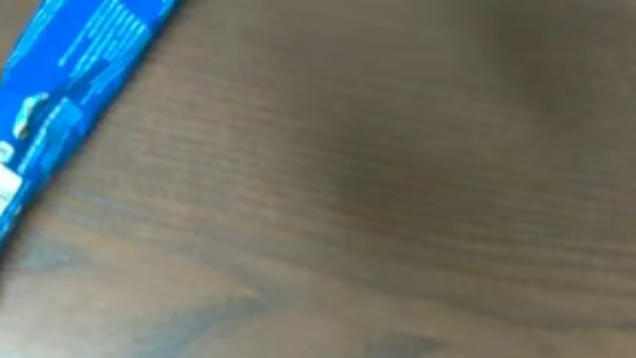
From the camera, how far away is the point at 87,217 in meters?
0.302

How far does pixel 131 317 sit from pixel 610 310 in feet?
0.690

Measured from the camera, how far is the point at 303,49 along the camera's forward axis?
1.088ft

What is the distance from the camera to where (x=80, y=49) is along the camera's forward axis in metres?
0.276

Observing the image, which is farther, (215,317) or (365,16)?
(365,16)

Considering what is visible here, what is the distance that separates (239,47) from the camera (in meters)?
0.327

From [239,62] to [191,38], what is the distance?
25 mm

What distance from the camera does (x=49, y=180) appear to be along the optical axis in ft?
0.992

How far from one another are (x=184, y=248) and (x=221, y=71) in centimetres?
8.2

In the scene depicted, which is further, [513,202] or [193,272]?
[513,202]

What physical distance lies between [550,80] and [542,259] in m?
0.086

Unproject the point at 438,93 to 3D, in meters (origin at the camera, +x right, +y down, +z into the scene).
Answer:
(0.055, -0.040, 0.337)

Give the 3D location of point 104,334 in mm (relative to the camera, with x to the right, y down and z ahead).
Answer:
(-89, 65, 293)

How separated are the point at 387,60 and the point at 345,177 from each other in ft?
0.197

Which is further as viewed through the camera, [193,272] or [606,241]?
[606,241]

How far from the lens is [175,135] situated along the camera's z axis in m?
0.314

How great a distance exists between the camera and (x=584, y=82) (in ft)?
1.147

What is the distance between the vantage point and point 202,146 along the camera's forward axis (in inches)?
12.41

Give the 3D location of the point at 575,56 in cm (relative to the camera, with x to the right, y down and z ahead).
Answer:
(12.3, -5.9, 35.2)

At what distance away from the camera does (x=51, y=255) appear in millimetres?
296

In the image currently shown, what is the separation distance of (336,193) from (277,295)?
0.170 ft
